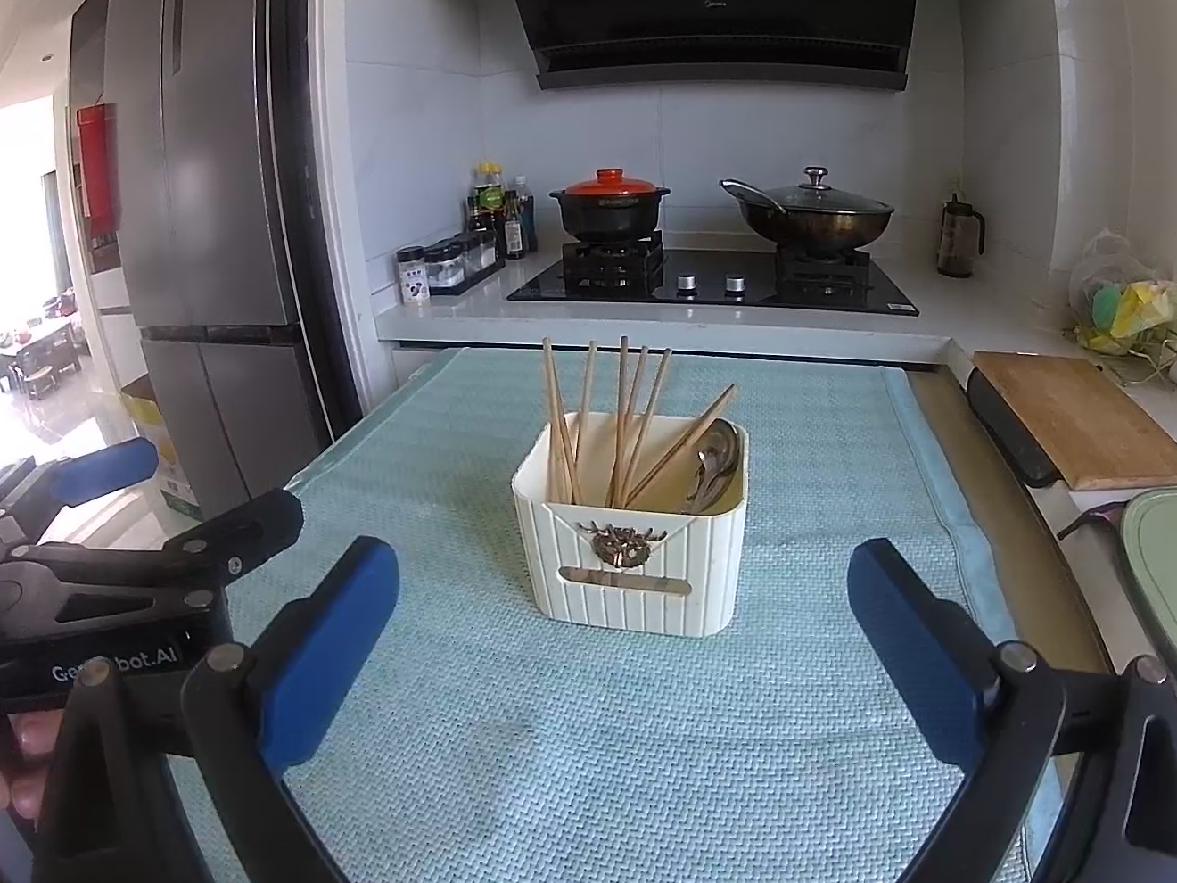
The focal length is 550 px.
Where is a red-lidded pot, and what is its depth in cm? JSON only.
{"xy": [607, 209], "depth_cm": 105.0}
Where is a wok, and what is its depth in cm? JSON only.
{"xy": [810, 217], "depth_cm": 90.6}
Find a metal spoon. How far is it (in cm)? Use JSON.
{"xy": [716, 450], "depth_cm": 43.7}
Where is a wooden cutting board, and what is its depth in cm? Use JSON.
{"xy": [1087, 438], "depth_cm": 42.6}
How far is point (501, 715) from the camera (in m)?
0.325
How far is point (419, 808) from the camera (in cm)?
24.9
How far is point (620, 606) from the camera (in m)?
0.385
